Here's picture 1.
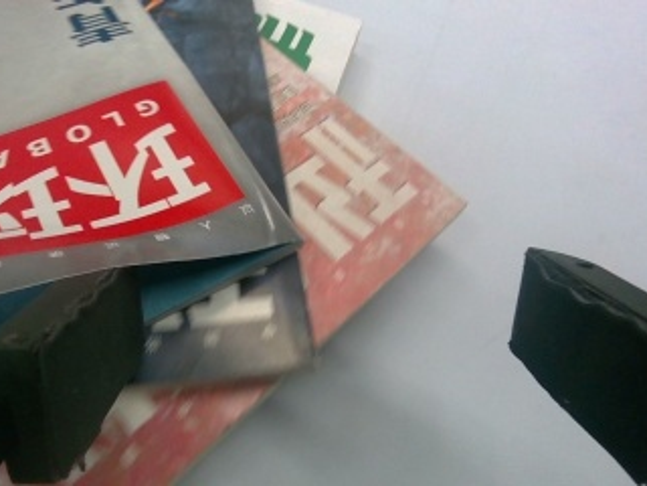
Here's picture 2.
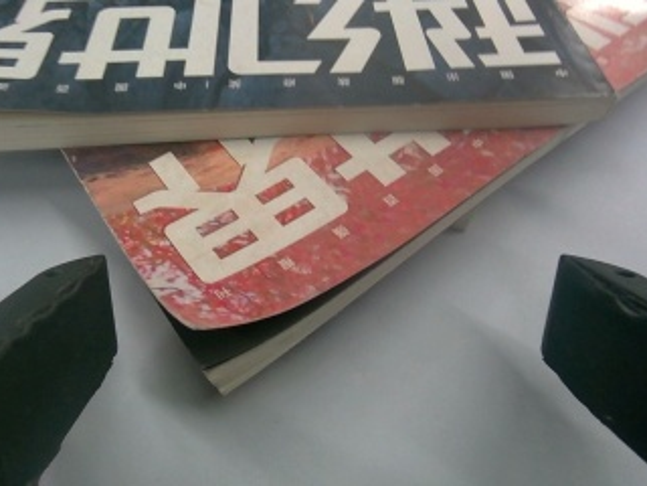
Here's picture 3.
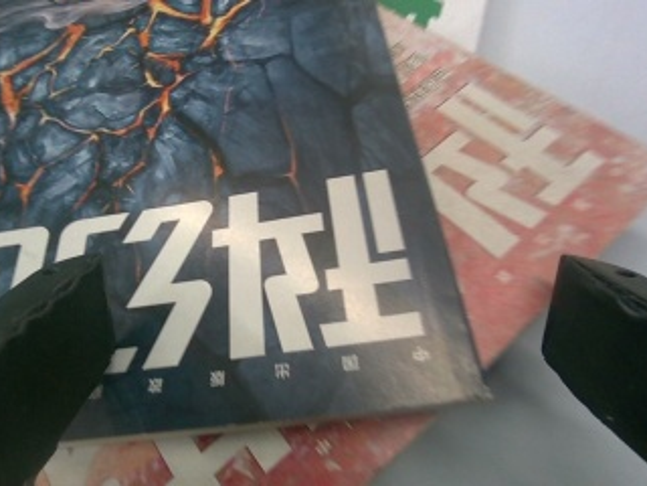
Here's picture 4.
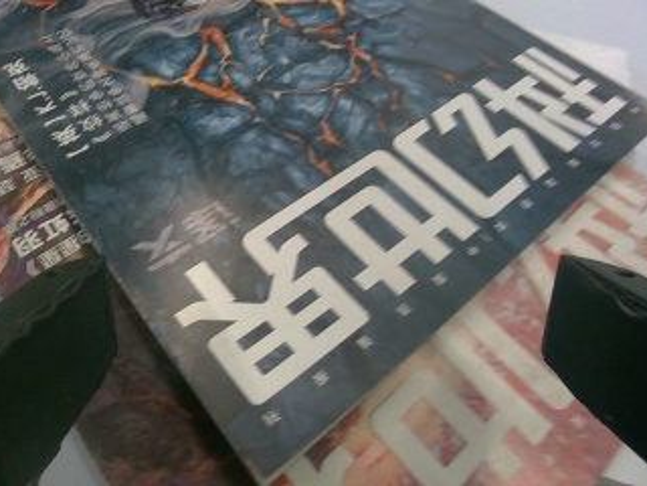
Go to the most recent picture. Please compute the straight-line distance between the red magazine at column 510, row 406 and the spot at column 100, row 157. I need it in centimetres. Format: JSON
{"estimate_cm": 13.8}
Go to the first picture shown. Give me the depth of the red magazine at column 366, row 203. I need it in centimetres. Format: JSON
{"estimate_cm": 13.9}
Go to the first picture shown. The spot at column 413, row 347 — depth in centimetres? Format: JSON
{"estimate_cm": 14.6}
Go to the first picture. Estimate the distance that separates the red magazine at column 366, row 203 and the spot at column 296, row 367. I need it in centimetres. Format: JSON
{"estimate_cm": 5.9}
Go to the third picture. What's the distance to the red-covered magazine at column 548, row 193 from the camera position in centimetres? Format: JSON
{"estimate_cm": 10.9}
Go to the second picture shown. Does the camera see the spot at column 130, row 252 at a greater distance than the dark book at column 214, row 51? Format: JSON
{"estimate": false}
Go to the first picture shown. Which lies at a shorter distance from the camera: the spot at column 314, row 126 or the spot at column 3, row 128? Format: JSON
{"estimate": "spot at column 3, row 128"}
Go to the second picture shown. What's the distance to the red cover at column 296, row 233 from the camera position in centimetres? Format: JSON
{"estimate_cm": 9.6}
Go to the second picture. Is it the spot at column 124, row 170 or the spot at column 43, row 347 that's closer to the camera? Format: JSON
{"estimate": "spot at column 43, row 347"}
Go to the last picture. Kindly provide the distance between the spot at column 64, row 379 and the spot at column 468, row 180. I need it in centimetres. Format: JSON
{"estimate_cm": 12.2}
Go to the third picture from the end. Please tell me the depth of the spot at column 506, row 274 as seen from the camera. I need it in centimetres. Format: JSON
{"estimate_cm": 12.3}
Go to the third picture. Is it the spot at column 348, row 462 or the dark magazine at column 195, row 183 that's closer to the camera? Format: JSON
{"estimate": "spot at column 348, row 462"}
